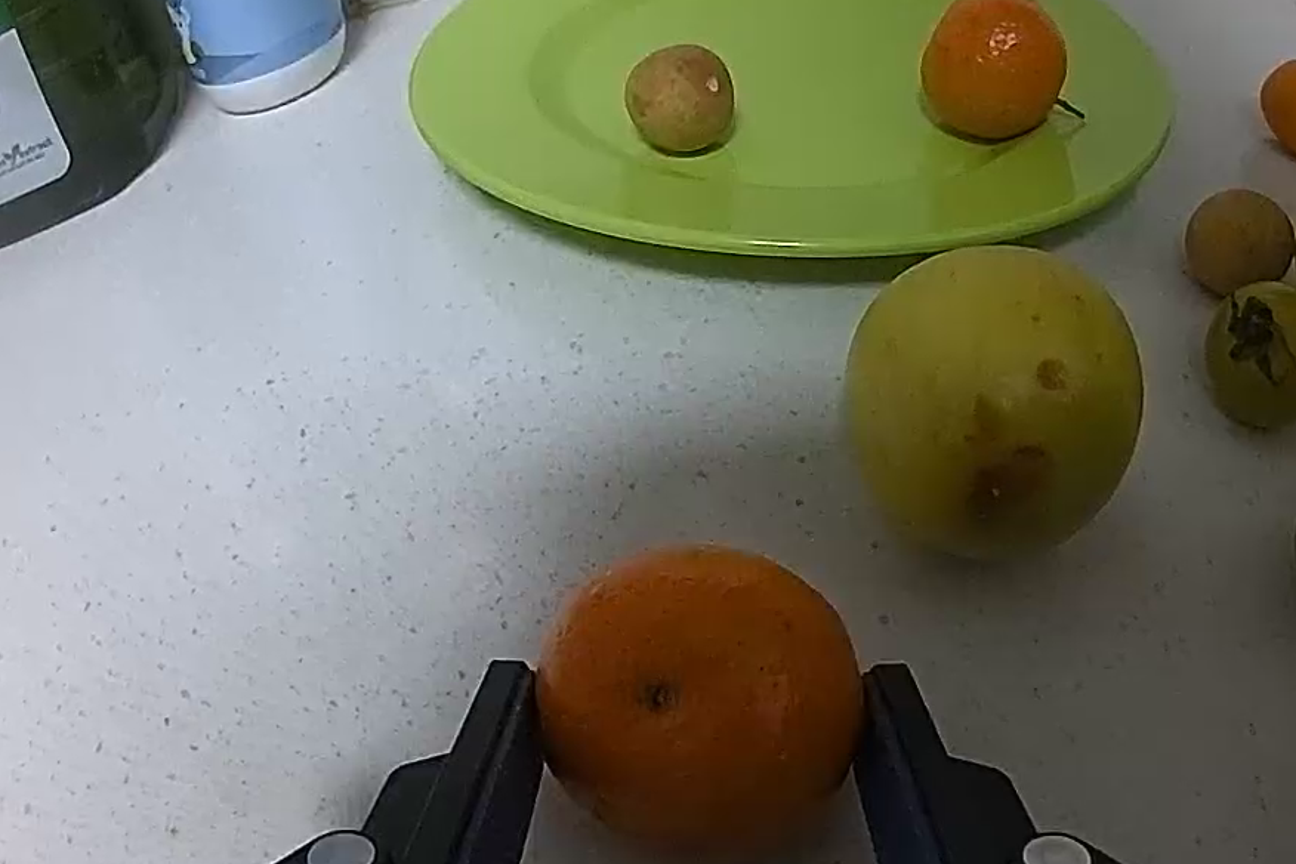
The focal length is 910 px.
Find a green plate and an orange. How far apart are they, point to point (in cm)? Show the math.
Green plate: pixel (561, 45), depth ≈ 26.2 cm
Orange: pixel (702, 696), depth ≈ 10.0 cm
Difference across the image ≈ 16.1 cm
Depth difference = 26.2 - 10.0 = 16.2 cm
Total distance = √(difference across the image² + depth difference²) = √(16.1² + 16.2²) = 22.8 cm
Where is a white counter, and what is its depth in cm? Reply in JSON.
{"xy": [147, 488], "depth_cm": 16.9}
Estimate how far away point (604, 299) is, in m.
0.20
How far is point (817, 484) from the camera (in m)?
0.16
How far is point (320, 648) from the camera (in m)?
0.14
